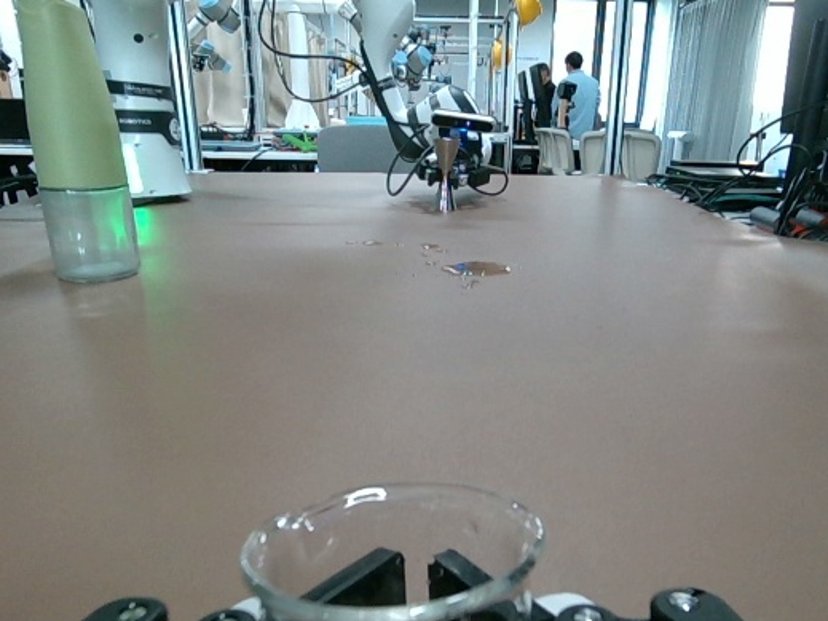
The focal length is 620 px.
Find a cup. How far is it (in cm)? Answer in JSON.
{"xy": [391, 588], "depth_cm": 13.1}
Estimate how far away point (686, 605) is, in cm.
10.2
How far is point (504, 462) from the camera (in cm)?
28.5
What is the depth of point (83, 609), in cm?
19.5
